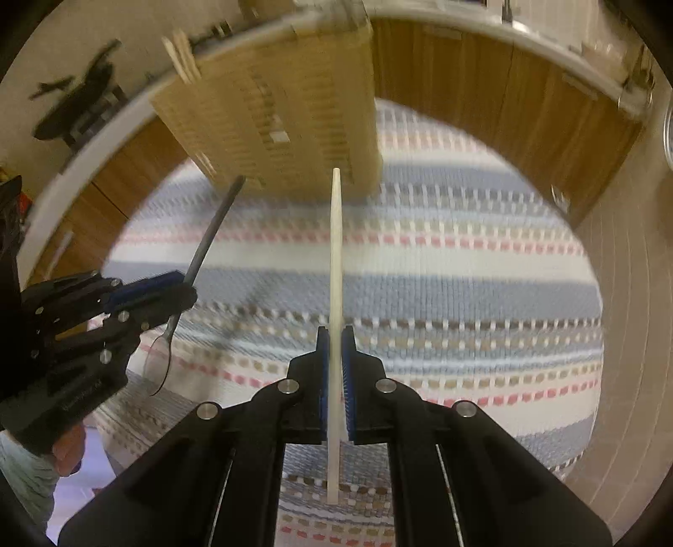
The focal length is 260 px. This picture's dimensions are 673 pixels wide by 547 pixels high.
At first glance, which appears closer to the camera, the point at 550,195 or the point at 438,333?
the point at 438,333

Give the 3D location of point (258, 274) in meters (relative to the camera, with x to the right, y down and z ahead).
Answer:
(-0.069, 0.000, 0.222)

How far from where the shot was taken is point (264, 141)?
0.600ft

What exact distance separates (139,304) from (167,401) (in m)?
0.125

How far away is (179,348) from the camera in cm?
20.5

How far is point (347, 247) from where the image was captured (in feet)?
0.714

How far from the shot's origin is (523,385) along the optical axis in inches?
5.74

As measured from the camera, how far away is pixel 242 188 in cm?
24.9

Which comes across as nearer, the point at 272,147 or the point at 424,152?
the point at 272,147

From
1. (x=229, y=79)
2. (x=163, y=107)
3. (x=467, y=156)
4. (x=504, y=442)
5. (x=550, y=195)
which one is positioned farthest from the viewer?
(x=550, y=195)

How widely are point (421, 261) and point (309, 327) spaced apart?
0.103 meters

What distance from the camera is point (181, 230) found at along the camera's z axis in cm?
26.4

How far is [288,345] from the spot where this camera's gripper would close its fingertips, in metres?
0.076

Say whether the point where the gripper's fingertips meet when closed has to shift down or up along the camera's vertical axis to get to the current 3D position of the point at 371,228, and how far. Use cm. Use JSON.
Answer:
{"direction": "up", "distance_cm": 7.6}

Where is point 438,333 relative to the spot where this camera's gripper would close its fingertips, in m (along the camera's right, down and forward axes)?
(0.074, 0.007, 0.048)

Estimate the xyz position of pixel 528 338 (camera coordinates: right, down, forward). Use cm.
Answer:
(15.1, 5.1, 15.9)

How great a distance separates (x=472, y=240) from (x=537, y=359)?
117 millimetres

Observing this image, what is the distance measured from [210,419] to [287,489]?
14.4 cm

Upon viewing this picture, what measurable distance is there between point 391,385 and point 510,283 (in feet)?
0.533

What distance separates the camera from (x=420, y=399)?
72 millimetres

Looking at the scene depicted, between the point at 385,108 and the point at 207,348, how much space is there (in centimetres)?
35.2

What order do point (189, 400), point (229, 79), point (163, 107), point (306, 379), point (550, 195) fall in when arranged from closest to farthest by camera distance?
point (306, 379)
point (229, 79)
point (163, 107)
point (189, 400)
point (550, 195)

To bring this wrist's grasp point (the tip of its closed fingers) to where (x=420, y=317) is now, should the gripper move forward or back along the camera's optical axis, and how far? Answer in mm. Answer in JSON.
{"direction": "forward", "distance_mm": 54}

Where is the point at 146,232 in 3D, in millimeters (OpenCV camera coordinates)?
(-257, -56, 279)

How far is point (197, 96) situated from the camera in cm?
13.6

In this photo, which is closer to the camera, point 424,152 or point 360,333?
point 360,333

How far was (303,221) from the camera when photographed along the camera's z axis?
0.775 ft
